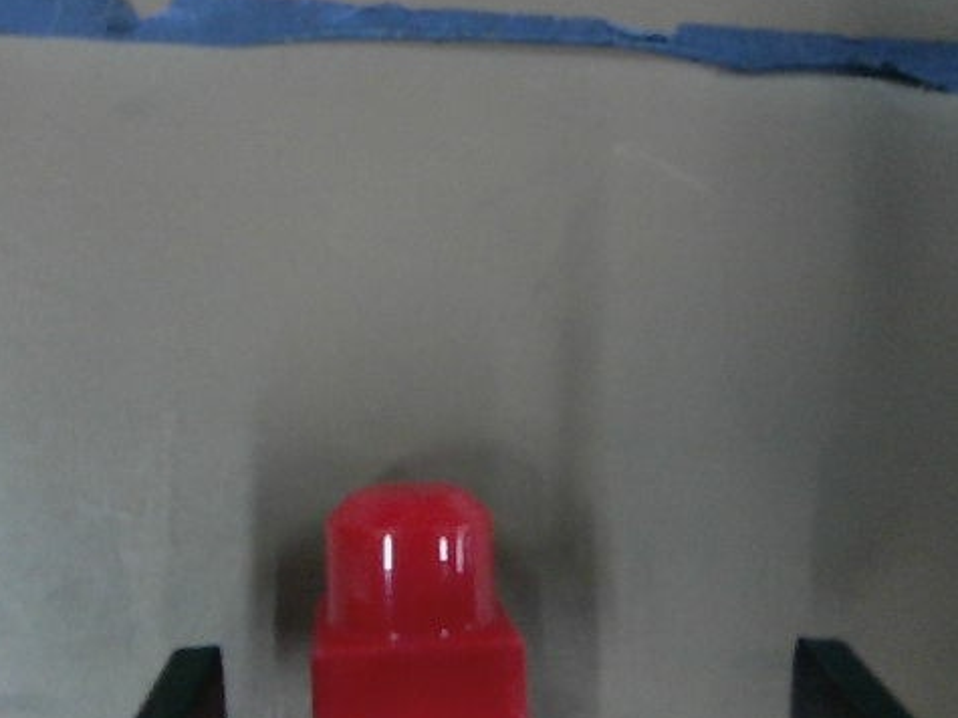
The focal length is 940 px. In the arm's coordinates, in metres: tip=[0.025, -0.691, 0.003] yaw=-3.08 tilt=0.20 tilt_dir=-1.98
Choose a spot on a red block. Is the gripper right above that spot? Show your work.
Red block: at (418, 650)
Spot straight below the gripper: (502, 664)
Offset right in the picture ≈ -0.016 m
Offset up in the picture ≈ 0.010 m
Picture right, in the arm's axes = (cos(yaw), sin(yaw)) = (cos(-3.08), sin(-3.08)) = (-0.998, -0.062)
Picture up, in the arm's axes = (-sin(yaw), cos(yaw)) = (0.062, -0.998)
Move = offset right × picture right + offset up × picture up = -0.016 × (-0.998, -0.062) + 0.010 × (0.062, -0.998) = (0.017, -0.009) m
New position = tip + move = (0.025, -0.691) + (0.017, -0.009) = (0.042, -0.700) m
Distance to move = √(0.017² + (-0.009)²) = 0.019 m
Lined up (within 0.02 m)? 0.019 < 0.02, so yes
